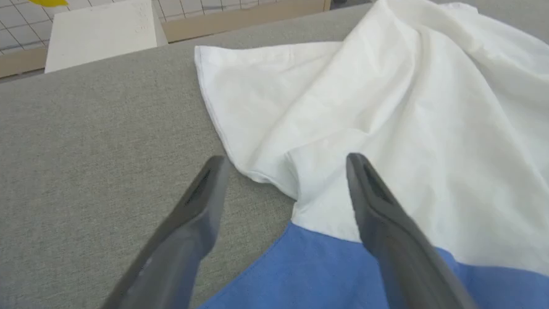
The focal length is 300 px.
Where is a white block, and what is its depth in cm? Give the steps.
Position in the image: (106, 31)
Edge pixels: (48, 43), (157, 18)
Apparent size = sqrt((157 - 48)^2 + (43 - 18)^2) = 112 px
Physical size ≈ 23.5 cm
Distance from the camera = focal length * physical size / apparent size = 300 * 23.5 / 112 = 62.9 cm
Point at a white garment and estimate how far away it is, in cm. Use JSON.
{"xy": [493, 138], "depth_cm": 20.2}
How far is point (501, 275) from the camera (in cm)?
15.7
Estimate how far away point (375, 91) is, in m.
0.233
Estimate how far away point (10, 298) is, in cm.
16.7
